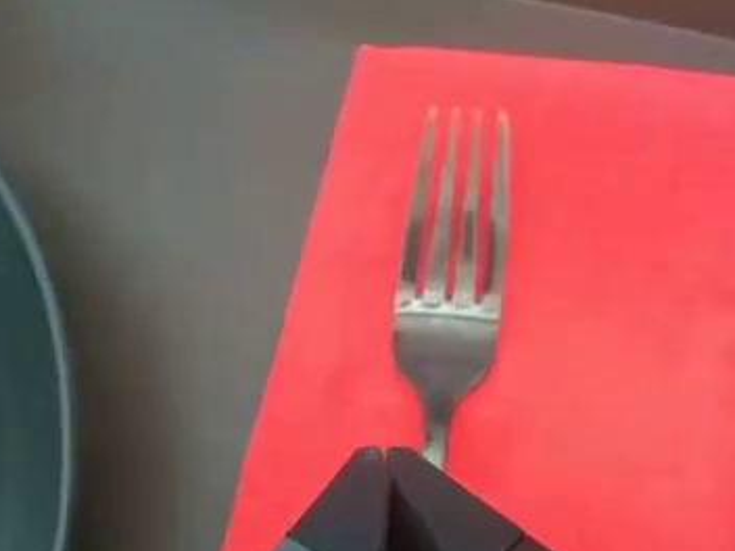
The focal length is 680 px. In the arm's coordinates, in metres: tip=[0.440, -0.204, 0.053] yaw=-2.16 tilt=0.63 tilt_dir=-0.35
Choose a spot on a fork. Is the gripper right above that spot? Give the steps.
Fork: at (449, 307)
Spot straight below the gripper: (415, 501)
Error right in the image: about 0.009 m
Error up in the image: about 0.039 m
Image right, in the arm's axes = (cos(yaw), sin(yaw)) = (cos(-2.16), sin(-2.16)) = (-0.556, -0.831)
Image up, in the arm's axes = (-sin(yaw), cos(yaw)) = (0.831, -0.556)
Move = error right * image right + error up * image up = 0.009 * (-0.556, -0.831) + 0.039 * (0.831, -0.556) = (0.027, -0.029) m
New position = tip + move = (0.440, -0.204) + (0.027, -0.029) = (0.467, -0.233) m
Distance to move = sqrt(0.027^2 + (-0.029)^2) = 0.040 m
Lined up (within 0.02 m)? 0.040 >= 0.02, so no
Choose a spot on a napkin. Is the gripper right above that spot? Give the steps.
Napkin: at (648, 307)
Spot straight below the gripper: (415, 501)
Error right in the image: about 0.051 m
Error up in the image: about 0.039 m
Image right, in the arm's axes = (cos(yaw), sin(yaw)) = (cos(-2.16), sin(-2.16)) = (-0.556, -0.831)
Image up, in the arm's axes = (-sin(yaw), cos(yaw)) = (0.831, -0.556)
Move = error right * image right + error up * image up = 0.051 * (-0.556, -0.831) + 0.039 * (0.831, -0.556) = (0.004, -0.064) m
New position = tip + move = (0.440, -0.204) + (0.004, -0.064) = (0.444, -0.268) m
Distance to move = sqrt(0.004^2 + (-0.064)^2) = 0.064 m
Lined up (within 0.02 m)? 0.064 >= 0.02, so no
